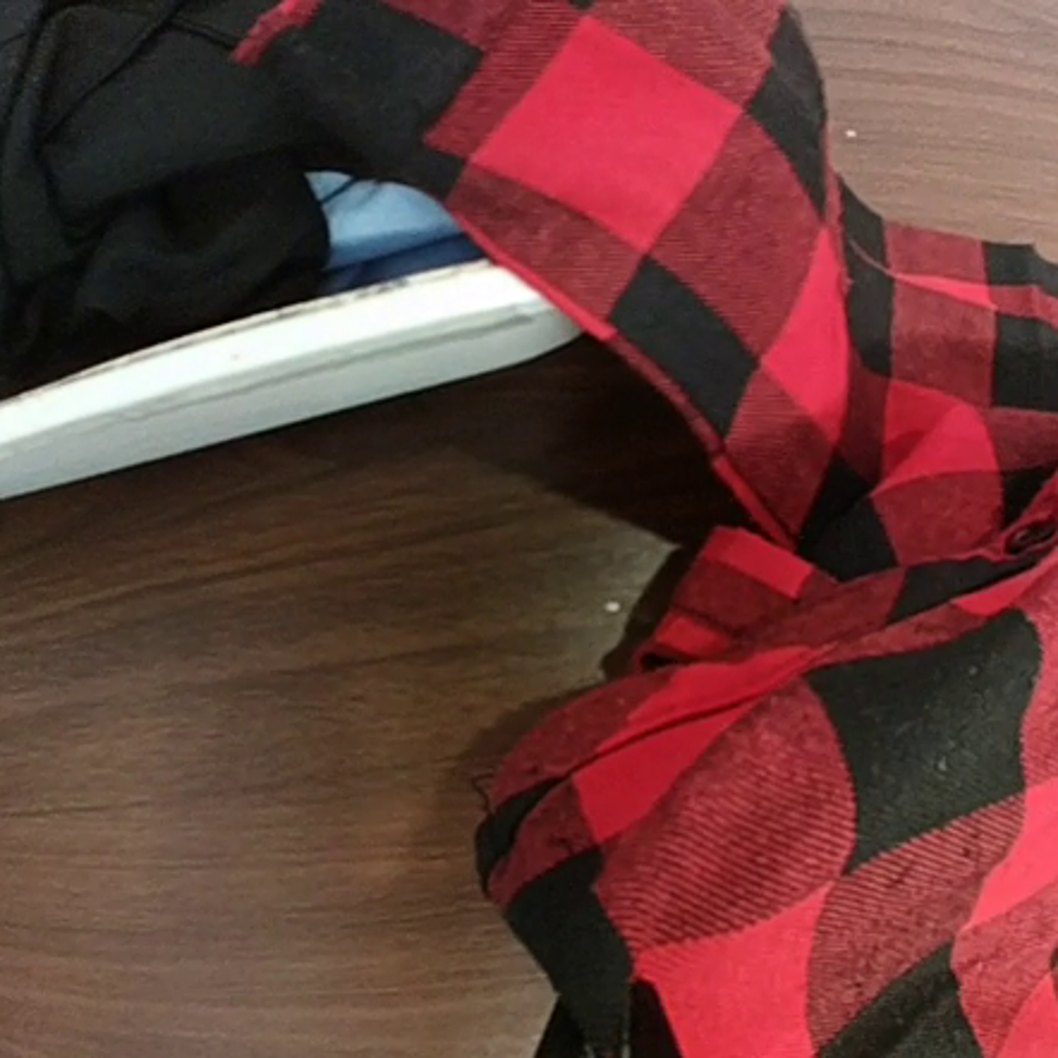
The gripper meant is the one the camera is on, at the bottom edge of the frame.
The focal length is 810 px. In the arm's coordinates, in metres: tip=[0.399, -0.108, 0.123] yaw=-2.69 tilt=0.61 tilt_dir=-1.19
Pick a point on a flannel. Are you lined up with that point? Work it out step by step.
Flannel: at (953, 815)
Going straight down, the gripper lands at: (586, 880)
Gap right in the picture: about 0.061 m
Gap up in the picture: about 0.022 m
Picture right, in the arm's axes = (cos(yaw), sin(yaw)) = (cos(-2.69), sin(-2.69)) = (-0.900, -0.436)
Picture up, in the arm's axes = (-sin(yaw), cos(yaw)) = (0.436, -0.900)
Move = gap right * picture right + gap up * picture up = 0.061 * (-0.900, -0.436) + 0.022 * (0.436, -0.900) = (-0.045, -0.046) m
Goal = tip + move = (0.399, -0.108) + (-0.045, -0.046) = (0.354, -0.154) m
Length of the move = sqrt((-0.045)^2 + (-0.046)^2) = 0.064 m
Lined up (within 0.02 m)? 0.064 >= 0.02, so no
